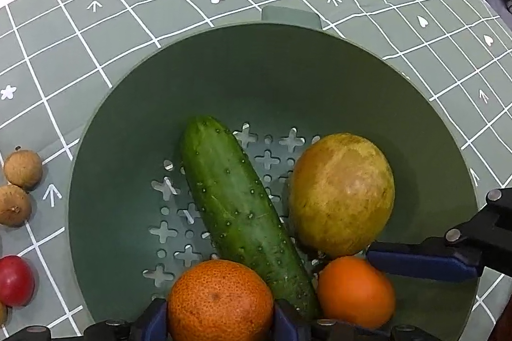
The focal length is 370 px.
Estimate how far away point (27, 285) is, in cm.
18.6
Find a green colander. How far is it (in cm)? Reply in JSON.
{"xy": [285, 83], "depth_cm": 19.8}
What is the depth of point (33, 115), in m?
0.23
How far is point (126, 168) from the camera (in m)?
0.17
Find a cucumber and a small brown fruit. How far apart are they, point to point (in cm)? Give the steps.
Cucumber: pixel (239, 215), depth: about 18.1 cm
Small brown fruit: pixel (8, 204), depth: about 19.0 cm
Gap across the image: about 13.6 cm
Depth gap = 19.0 - 18.1 = 0.9 cm
Straight-line distance = sqrt(gap across the image^2 + depth gap^2) = sqrt(13.6^2 + 0.9^2) = 13.6 cm
